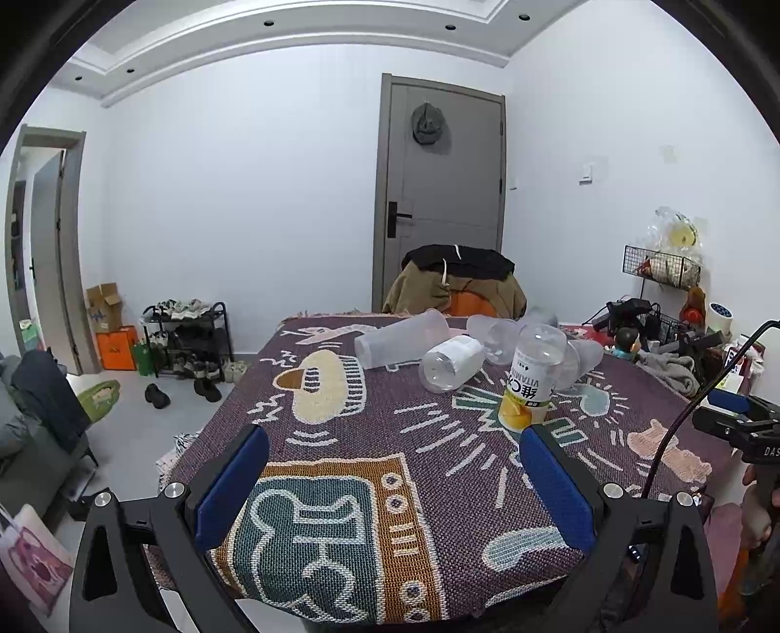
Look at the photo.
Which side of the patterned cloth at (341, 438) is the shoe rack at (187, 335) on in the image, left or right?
left
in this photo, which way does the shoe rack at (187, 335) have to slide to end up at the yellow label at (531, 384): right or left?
right
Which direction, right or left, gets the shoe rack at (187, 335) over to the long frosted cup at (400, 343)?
right
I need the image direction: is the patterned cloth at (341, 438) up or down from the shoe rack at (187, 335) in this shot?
down
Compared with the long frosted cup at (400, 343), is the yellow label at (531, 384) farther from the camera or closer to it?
closer
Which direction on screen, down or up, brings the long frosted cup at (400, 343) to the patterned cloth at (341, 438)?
down
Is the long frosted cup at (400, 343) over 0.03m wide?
Yes
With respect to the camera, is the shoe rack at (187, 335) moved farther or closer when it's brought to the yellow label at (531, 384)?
closer
